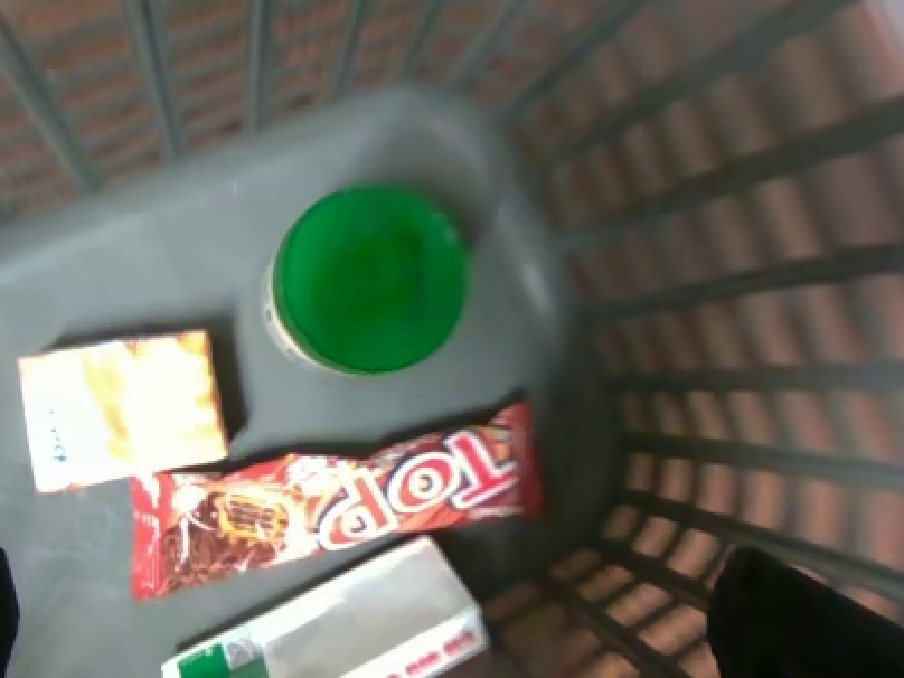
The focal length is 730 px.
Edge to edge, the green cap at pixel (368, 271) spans 6.6 centimetres.
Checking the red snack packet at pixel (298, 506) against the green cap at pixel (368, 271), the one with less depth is the green cap.
